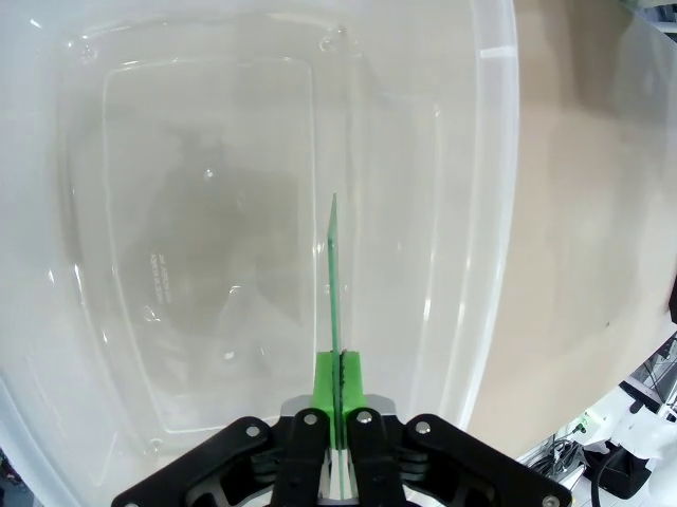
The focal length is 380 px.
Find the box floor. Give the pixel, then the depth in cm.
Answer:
[190,265], 20.1 cm

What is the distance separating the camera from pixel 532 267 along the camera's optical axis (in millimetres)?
312

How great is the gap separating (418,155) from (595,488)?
3.267 feet

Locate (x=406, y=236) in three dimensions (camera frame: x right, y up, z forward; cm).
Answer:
(4.4, 1.5, 24.8)

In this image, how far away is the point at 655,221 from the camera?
1.335 ft

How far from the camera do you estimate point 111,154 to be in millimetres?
165

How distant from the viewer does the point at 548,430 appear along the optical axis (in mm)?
464

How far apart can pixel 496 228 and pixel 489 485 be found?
23.1 centimetres

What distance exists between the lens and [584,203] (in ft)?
1.038

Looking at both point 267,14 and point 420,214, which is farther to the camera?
point 420,214

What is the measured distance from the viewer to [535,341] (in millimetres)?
356

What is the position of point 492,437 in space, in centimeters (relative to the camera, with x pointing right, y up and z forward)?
(18.2, -21.3, 39.5)

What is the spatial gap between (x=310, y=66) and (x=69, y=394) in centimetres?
24.8

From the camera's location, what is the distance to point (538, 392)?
40.1cm

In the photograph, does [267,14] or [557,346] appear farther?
[557,346]

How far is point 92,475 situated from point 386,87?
345 millimetres

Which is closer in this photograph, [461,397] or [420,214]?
[420,214]

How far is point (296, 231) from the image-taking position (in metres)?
0.218
